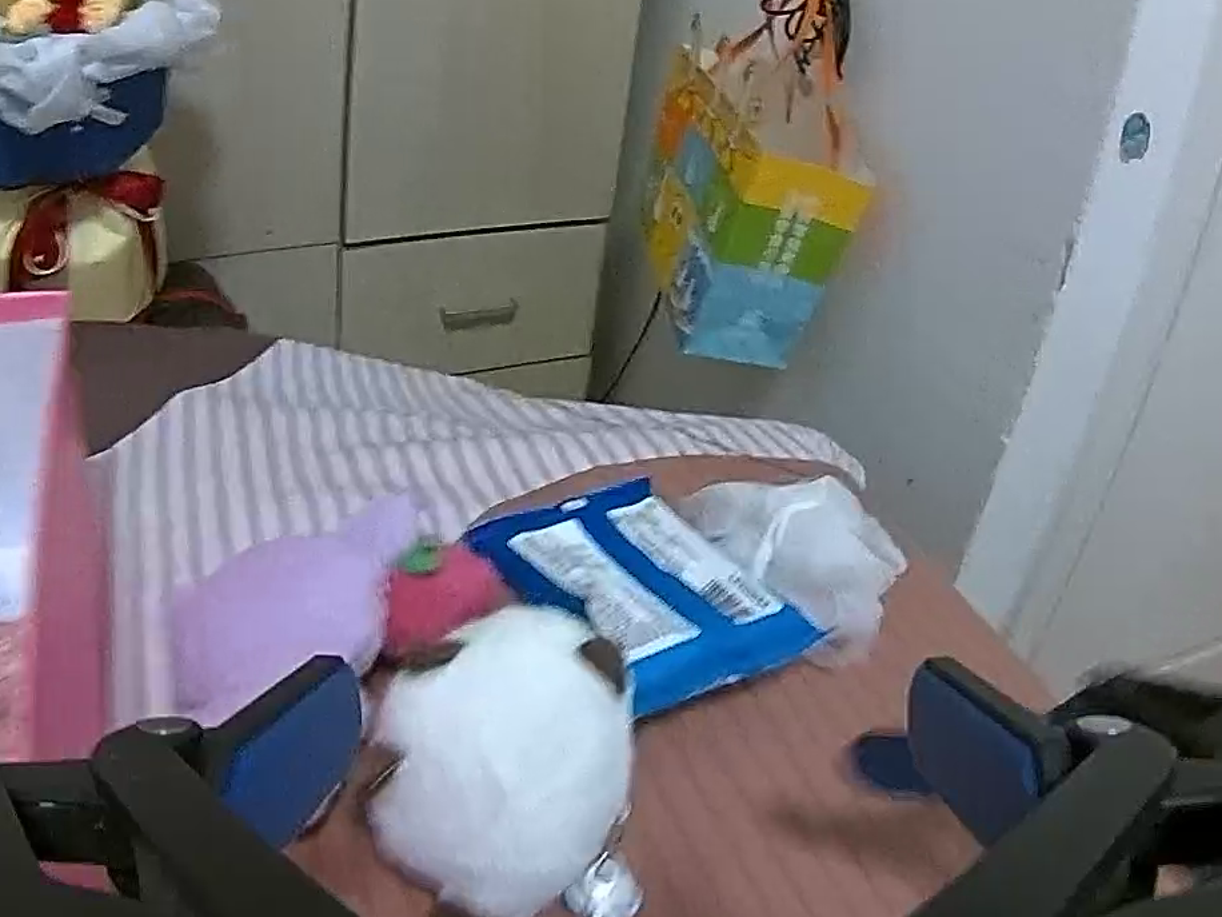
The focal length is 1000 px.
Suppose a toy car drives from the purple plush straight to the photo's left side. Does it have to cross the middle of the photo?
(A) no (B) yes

(A)

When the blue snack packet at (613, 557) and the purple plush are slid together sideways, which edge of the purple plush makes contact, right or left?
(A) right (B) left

(A)

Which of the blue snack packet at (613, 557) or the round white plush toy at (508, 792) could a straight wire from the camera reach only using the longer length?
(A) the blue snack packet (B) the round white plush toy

(A)

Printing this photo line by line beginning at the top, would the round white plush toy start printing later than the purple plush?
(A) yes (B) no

(A)

